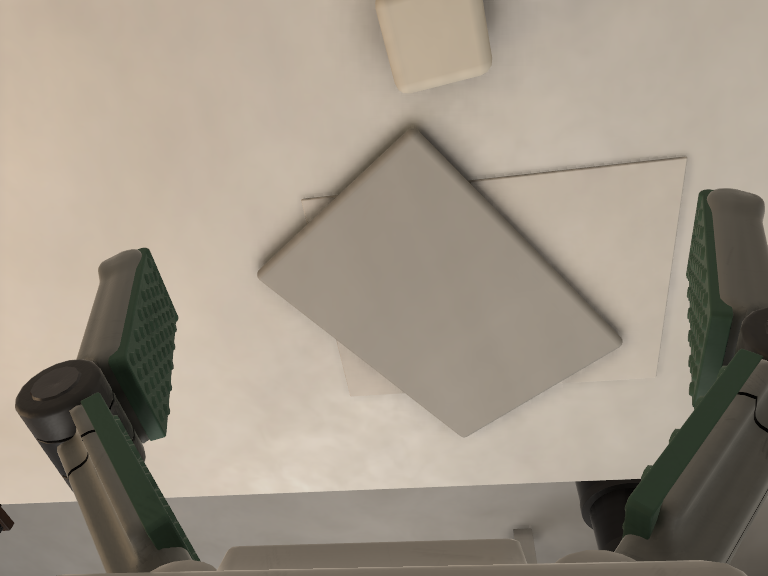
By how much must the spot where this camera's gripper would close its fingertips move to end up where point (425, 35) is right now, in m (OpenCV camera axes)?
(0.016, -0.132, 0.171)

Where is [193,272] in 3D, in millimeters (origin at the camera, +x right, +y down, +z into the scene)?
(-161, -13, 502)

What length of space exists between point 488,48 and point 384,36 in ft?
0.19

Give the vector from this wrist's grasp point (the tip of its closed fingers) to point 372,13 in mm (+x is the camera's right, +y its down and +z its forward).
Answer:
(-15, -167, 220)

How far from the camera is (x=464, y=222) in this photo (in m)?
0.44

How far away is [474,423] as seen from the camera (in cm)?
56.2

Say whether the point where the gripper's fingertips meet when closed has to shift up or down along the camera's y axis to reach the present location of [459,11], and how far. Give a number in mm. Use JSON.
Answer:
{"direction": "up", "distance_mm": 142}

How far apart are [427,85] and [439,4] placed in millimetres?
44

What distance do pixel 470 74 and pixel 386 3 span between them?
61 millimetres

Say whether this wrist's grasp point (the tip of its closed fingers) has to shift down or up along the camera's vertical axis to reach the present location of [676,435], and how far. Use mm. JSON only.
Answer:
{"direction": "down", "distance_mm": 29}

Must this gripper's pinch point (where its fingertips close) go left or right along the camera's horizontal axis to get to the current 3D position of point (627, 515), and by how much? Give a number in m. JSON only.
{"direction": "right", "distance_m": 0.025}

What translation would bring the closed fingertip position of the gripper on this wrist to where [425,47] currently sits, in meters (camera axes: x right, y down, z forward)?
(0.016, -0.127, 0.175)

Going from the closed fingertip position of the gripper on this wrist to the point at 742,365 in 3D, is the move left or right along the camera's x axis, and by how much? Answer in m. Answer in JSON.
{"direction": "right", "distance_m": 0.049}

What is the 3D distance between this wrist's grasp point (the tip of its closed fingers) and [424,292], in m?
0.32

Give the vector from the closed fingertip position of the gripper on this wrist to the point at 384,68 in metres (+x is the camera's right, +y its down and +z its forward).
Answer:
(-0.007, -0.139, 0.239)

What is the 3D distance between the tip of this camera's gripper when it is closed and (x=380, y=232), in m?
0.29

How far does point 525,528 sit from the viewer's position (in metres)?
1.93

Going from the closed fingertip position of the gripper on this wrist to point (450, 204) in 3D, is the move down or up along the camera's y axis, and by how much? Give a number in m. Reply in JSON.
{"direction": "up", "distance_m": 0.053}

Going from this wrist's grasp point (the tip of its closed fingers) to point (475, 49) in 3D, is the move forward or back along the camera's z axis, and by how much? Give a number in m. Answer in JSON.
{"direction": "forward", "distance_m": 0.174}

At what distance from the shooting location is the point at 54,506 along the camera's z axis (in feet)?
6.65
